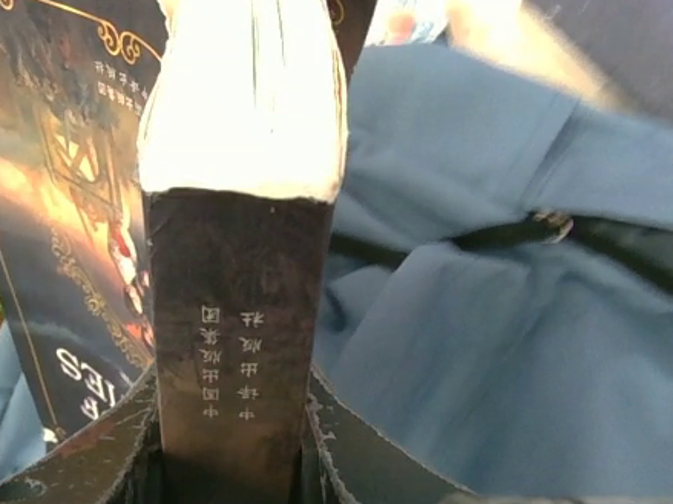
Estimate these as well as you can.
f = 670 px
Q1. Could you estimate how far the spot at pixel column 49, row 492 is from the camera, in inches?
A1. 2.7 inches.

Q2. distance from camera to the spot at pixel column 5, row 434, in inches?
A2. 14.3 inches.

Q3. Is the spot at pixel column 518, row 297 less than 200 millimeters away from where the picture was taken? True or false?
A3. False.

